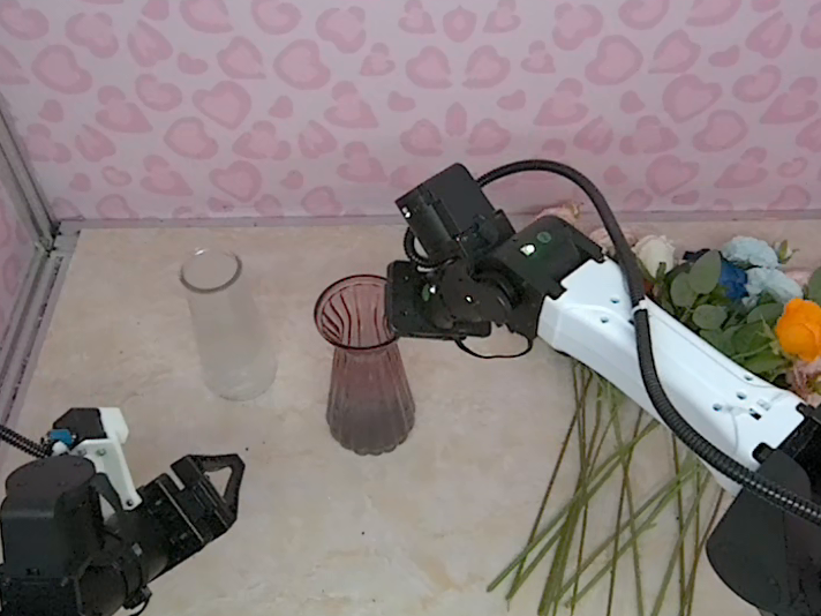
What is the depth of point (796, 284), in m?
1.055
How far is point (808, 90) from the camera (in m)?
1.118
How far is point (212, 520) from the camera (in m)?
0.673
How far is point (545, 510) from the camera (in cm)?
94.7
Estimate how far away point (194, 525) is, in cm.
65.9
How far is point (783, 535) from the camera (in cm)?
51.9
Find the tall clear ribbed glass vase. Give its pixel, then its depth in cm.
(210, 270), 92.1 cm
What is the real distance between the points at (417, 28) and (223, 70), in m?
0.251
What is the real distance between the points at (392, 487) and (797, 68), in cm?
72.2
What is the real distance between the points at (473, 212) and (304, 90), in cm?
50.6
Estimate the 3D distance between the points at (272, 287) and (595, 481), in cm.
49.1
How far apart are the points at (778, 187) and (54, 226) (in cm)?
104.7
